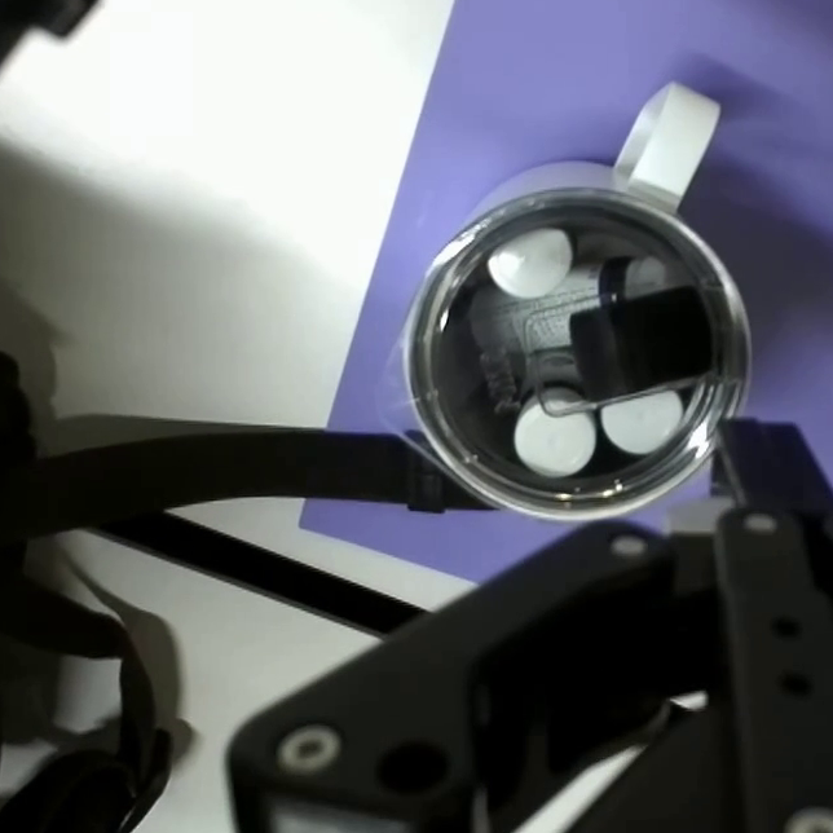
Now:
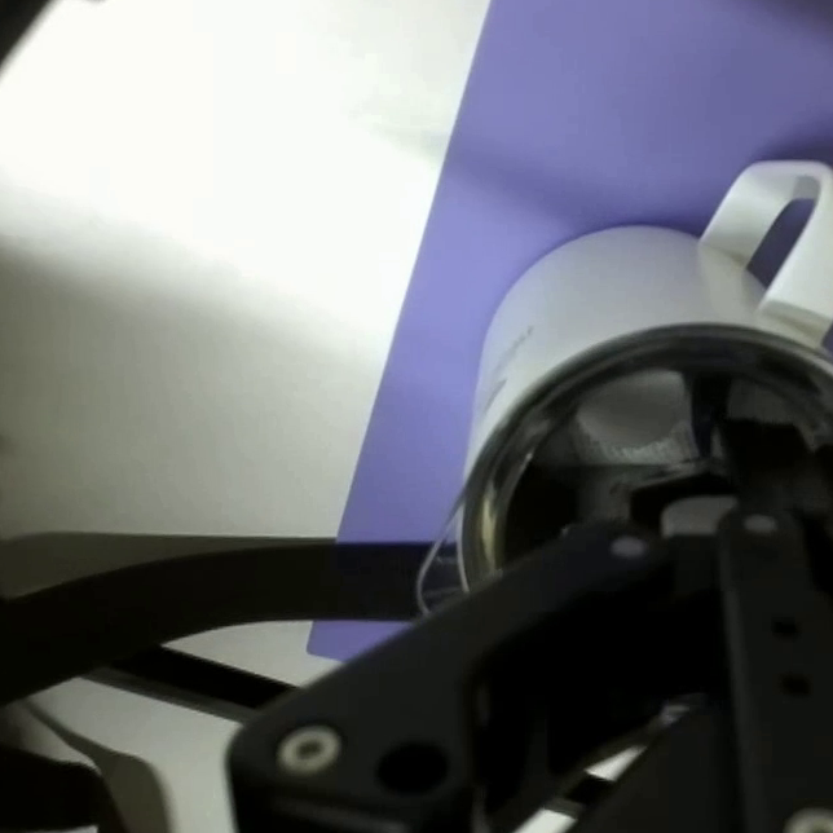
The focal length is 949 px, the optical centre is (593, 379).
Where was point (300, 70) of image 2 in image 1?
[303, 35]
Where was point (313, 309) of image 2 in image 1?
[309, 230]
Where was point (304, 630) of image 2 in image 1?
[297, 507]
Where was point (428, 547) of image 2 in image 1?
[401, 436]
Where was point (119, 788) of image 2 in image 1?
[140, 644]
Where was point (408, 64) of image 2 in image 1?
[387, 31]
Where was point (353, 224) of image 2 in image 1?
[342, 160]
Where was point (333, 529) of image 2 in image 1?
[322, 419]
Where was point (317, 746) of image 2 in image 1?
on the gripper
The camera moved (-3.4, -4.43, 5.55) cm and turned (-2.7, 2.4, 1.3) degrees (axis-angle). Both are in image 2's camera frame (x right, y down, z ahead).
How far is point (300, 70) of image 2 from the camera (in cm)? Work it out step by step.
Match in image 1: (303, 35)
Lens distortion: small
Corrected for the turn = (303, 35) rotated by (2.7, -2.4, -1.3) degrees = (245, -14)
Shift in y = -14 - 70 = -84 px
Pixels from centre = -14 - 379 = -393 px
Depth = (focal length * move down - pixels from centre * move ahead) / shift = (949 * (-4.43) - (-393) * 5.55) / (-84) = (-4204.07 - (-2181.15)) / (-84) = -2022.92 / (-84) = 24.1 cm
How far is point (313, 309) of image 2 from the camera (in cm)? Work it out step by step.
Match in image 1: (309, 230)
Lens distortion: small
Corrected for the turn = (309, 230) rotated by (2.7, -2.4, -1.3) degrees = (259, 189)
Shift in y = 189 - 309 = -120 px
Pixels from centre = 189 - 379 = -190 px
Depth = (focal length * move down - pixels from centre * move ahead) / shift = (949 * (-4.43) - (-190) * 5.55) / (-120) = (-4204.07 - (-1054.5)) / (-120) = -3149.57 / (-120) = 26.2 cm
